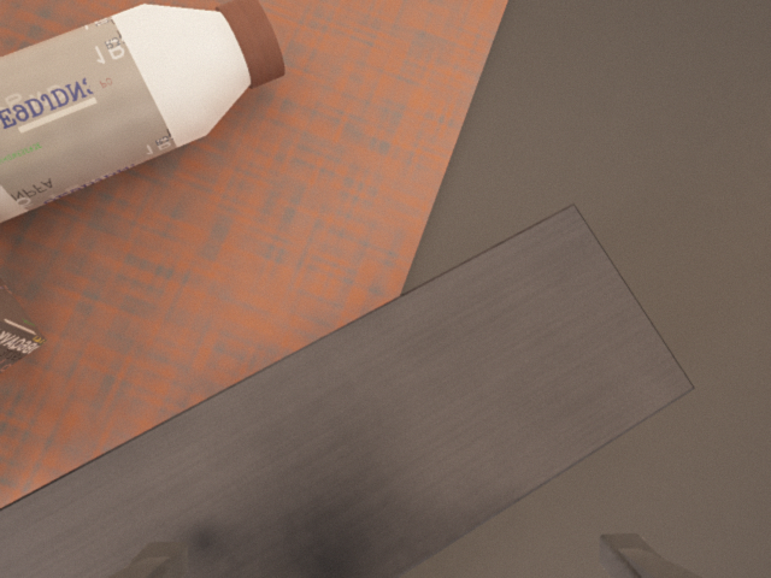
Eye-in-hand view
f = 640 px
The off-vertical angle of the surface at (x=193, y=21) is 63 deg.
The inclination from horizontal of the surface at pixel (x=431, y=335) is 0 deg.
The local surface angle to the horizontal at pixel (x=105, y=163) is 85 deg.
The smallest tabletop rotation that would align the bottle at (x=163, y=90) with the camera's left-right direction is 29 deg.
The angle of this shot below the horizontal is 74 deg.
